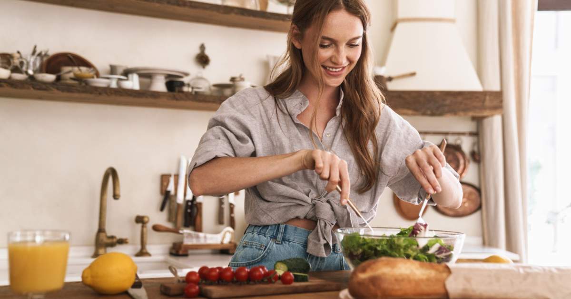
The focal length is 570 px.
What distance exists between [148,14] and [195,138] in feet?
2.23

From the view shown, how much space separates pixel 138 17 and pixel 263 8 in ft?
2.11

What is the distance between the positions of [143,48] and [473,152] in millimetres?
2003

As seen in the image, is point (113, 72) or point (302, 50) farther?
point (113, 72)

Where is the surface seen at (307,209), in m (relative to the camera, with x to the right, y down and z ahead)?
(0.06, 0.16, 1.47)

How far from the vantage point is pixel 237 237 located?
3088 mm

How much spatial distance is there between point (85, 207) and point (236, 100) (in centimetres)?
156

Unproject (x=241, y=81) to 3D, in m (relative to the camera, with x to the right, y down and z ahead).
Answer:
(-0.22, -0.34, 2.88)

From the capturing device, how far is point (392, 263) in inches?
37.4

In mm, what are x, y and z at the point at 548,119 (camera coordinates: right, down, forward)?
(1622, -183, 3523)

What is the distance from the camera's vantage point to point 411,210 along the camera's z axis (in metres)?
3.38

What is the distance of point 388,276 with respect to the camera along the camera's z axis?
0.93 meters

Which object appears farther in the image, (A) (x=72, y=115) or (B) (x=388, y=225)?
(B) (x=388, y=225)

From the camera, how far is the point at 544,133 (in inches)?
139

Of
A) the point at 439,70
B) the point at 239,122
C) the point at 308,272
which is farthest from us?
the point at 439,70

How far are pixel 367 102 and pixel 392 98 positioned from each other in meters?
1.51

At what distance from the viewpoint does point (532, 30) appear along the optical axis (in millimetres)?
3314

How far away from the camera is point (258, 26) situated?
10.1ft

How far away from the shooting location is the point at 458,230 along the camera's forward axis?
3.44 meters

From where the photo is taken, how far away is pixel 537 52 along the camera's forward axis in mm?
3541

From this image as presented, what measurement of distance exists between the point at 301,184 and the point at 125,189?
1621 millimetres

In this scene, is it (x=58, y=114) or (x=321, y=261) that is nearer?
(x=321, y=261)

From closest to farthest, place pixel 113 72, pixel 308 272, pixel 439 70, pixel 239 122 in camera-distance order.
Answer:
1. pixel 308 272
2. pixel 239 122
3. pixel 113 72
4. pixel 439 70
